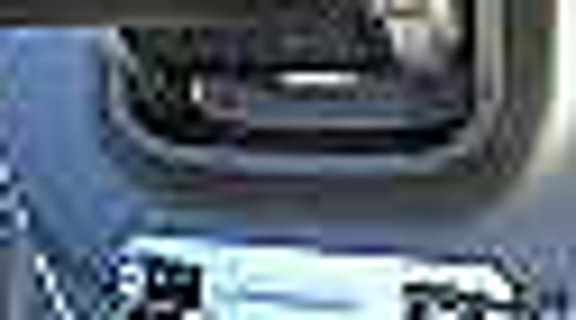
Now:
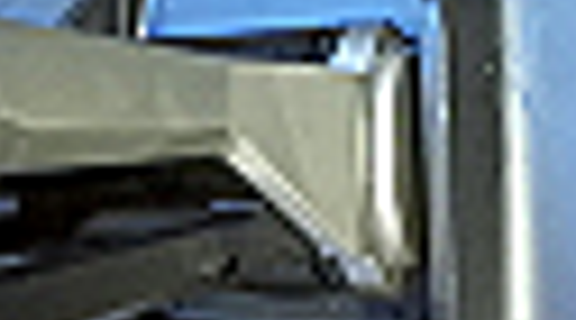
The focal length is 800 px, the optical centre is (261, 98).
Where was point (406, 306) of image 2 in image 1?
[450, 99]
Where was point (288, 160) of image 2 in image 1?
out of view
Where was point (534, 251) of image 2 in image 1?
out of view
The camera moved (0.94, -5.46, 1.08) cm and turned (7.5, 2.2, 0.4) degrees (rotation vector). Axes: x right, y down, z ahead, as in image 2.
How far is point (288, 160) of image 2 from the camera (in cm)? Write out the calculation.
Same point in image 1: out of view, so can't triangulate
Depth by eye ≈ 28.0 cm
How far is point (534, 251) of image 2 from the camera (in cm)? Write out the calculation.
Same point in image 1: out of view, so can't triangulate
Depth by eye ≈ 37.5 cm
